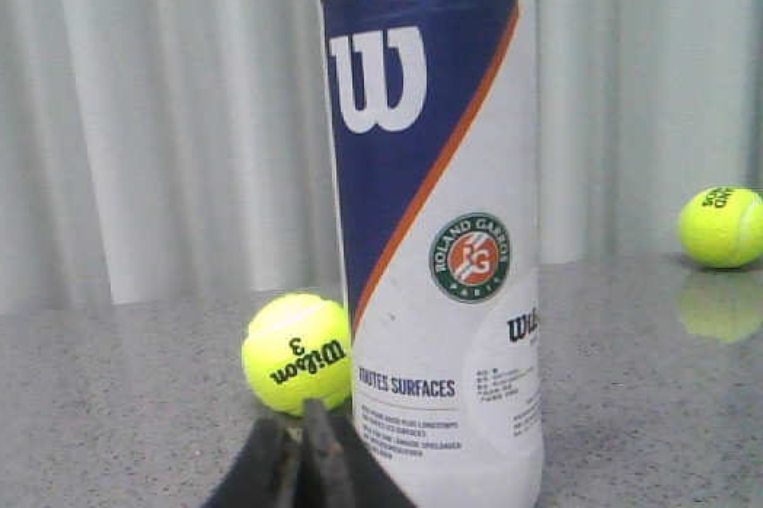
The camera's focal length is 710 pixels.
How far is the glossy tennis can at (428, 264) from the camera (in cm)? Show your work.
Actual size ≈ 6.7 cm
Edge pixels: (342, 266), (536, 263)
Apparent size = sqrt((536 - 342)^2 + (266 - 263)^2) = 194 px
Depth = focal length * actual size / apparent size = 710 * 6.7 / 194 = 24.5 cm
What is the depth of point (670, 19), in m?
0.62
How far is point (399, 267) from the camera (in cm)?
24.1
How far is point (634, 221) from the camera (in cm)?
68.3
